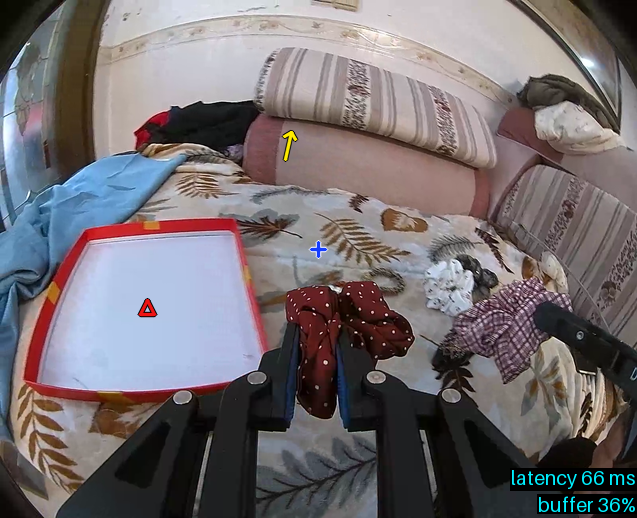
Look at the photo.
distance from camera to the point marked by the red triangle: 8.6 in
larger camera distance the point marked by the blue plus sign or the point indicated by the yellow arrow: The point indicated by the yellow arrow
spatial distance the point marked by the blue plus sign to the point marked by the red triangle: 10.1 in
